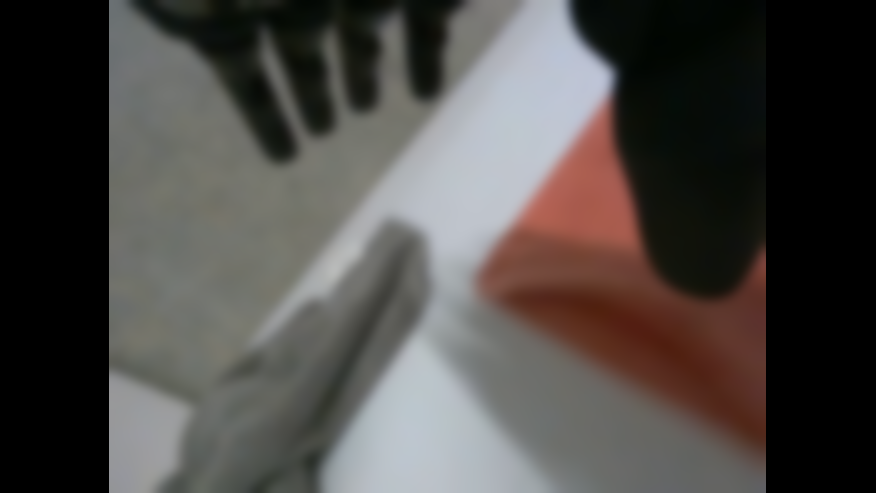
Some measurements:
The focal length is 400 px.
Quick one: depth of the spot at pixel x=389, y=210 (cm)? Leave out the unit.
51.0
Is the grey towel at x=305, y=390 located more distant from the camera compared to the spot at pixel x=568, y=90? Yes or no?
no
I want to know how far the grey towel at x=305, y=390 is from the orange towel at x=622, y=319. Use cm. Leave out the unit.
19.1
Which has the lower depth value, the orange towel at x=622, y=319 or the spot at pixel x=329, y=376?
orange towel at x=622, y=319
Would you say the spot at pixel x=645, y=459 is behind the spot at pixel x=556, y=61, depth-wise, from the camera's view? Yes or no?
no
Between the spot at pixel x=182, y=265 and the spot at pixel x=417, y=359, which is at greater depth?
spot at pixel x=182, y=265
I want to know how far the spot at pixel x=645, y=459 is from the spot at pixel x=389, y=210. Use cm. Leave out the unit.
41.7
